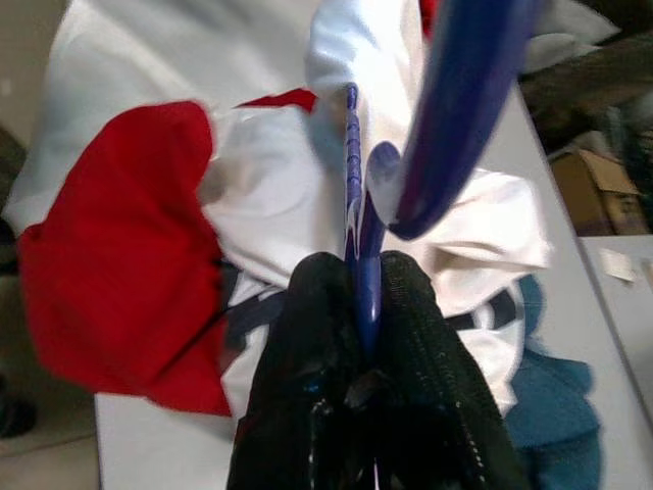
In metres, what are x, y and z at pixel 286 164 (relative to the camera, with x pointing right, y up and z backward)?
(-0.026, 0.048, -0.262)

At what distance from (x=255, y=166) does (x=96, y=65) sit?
17.5 cm

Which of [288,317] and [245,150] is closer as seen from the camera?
[288,317]

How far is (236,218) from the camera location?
237 millimetres

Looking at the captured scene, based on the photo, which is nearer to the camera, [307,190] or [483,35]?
[483,35]

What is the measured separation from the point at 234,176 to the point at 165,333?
0.320ft

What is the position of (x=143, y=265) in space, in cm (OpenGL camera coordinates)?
(-9.9, -1.3, -22.3)

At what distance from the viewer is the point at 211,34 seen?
1.303 feet

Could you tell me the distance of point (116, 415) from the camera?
246 millimetres

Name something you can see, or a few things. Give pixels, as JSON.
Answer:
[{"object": "hanger", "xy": [357, 184]}]

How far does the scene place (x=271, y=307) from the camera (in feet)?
0.80

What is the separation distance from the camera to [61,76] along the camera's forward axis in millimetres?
314

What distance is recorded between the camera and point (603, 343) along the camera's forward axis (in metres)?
0.59

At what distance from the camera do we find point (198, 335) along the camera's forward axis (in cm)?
23.9

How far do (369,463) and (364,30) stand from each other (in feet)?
0.67

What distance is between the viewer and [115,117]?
8.70 inches

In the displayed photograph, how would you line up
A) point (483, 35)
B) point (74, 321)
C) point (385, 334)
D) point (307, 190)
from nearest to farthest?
point (483, 35) < point (385, 334) < point (74, 321) < point (307, 190)

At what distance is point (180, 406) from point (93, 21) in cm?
30.6
